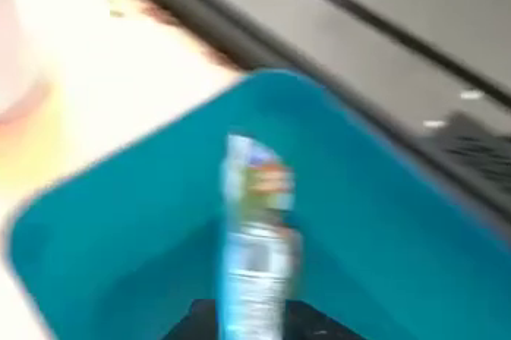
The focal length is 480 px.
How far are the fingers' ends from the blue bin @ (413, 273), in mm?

114

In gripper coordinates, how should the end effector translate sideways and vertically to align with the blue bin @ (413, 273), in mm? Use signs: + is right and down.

75, 26

